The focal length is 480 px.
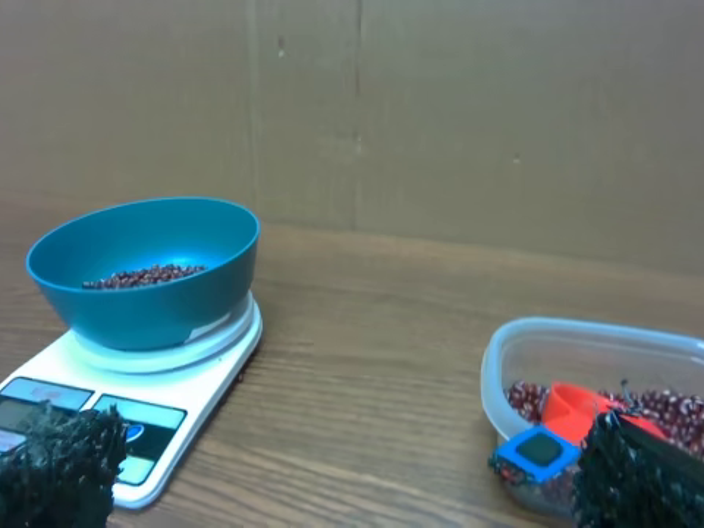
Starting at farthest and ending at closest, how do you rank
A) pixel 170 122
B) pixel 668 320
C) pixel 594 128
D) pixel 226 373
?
1. pixel 170 122
2. pixel 594 128
3. pixel 668 320
4. pixel 226 373

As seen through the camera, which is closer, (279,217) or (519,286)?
(519,286)

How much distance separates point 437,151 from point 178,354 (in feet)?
1.248

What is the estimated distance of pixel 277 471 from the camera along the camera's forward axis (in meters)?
0.300

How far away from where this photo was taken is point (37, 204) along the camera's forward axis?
2.419 feet

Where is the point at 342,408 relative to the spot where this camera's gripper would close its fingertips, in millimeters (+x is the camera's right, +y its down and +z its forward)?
(-8, 71, 253)

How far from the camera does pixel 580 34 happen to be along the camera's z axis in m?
0.480

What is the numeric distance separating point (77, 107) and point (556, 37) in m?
0.649

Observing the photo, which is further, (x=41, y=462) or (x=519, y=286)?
(x=519, y=286)

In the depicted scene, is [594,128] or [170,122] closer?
[594,128]

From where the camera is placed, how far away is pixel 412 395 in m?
0.361

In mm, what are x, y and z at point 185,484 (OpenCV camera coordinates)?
(-102, 135, 292)

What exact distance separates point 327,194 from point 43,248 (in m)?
0.351

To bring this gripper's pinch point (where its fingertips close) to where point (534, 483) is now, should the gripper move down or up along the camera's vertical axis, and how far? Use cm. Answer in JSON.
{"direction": "down", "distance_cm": 5.0}

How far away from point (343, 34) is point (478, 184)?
23.6cm

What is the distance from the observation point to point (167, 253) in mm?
448

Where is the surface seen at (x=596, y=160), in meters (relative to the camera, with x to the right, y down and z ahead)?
(0.273, -0.115, 0.525)

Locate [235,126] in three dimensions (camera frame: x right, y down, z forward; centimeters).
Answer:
(-15.5, -18.3, 63.5)

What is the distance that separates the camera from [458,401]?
1.167 ft

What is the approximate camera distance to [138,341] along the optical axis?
12.96 inches

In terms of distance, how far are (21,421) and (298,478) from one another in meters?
0.188

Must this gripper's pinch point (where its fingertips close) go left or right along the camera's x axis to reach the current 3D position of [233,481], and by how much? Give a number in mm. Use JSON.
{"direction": "left", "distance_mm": 74}

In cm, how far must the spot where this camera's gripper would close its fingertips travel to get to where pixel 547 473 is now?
13.0

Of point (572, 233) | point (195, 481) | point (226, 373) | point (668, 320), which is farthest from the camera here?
point (572, 233)

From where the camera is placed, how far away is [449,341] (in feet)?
1.384

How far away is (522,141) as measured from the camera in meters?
0.539

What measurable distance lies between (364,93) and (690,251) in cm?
41.8
